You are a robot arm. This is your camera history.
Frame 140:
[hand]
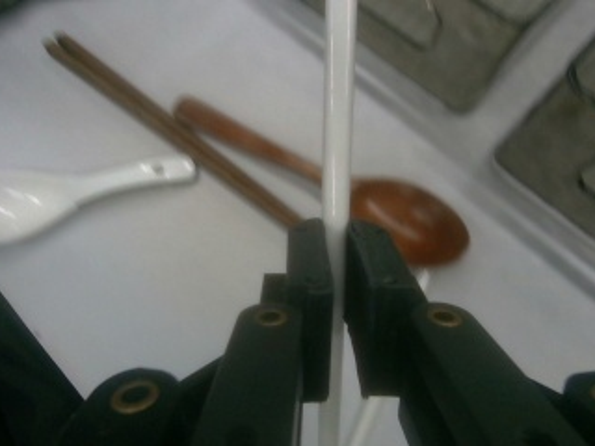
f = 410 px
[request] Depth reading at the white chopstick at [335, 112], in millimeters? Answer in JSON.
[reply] {"estimate_mm": 86}
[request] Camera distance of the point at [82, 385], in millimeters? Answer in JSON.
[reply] {"estimate_mm": 214}
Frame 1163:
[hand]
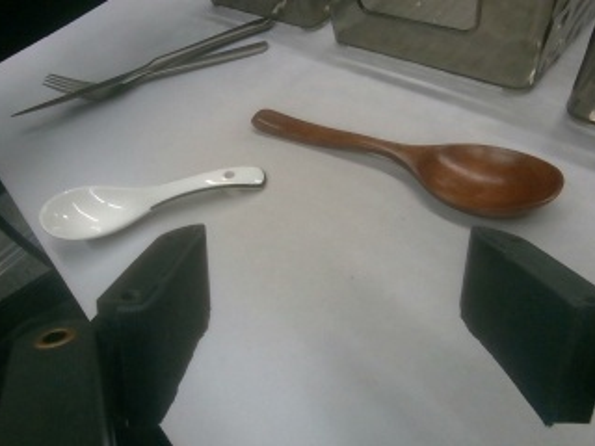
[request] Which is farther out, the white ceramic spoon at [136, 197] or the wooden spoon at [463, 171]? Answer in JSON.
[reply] {"estimate": "white ceramic spoon"}
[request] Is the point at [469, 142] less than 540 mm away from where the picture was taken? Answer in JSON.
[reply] {"estimate": true}
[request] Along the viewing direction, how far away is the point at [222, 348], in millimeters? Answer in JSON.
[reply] {"estimate_mm": 187}
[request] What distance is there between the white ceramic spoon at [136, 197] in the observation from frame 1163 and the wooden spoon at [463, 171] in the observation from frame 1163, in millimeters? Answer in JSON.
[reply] {"estimate_mm": 187}
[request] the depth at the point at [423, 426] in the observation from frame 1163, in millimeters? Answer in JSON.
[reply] {"estimate_mm": 149}
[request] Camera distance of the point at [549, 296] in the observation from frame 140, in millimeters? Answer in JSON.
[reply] {"estimate_mm": 205}
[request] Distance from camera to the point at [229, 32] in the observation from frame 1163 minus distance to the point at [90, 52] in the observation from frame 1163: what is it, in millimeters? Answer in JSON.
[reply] {"estimate_mm": -57}
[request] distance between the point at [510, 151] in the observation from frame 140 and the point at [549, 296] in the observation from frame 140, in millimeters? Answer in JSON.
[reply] {"estimate_mm": 77}
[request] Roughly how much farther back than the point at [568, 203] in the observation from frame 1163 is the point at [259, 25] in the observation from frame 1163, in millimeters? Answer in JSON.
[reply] {"estimate_mm": 160}
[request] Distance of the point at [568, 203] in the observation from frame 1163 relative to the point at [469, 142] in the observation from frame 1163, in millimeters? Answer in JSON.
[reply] {"estimate_mm": 59}
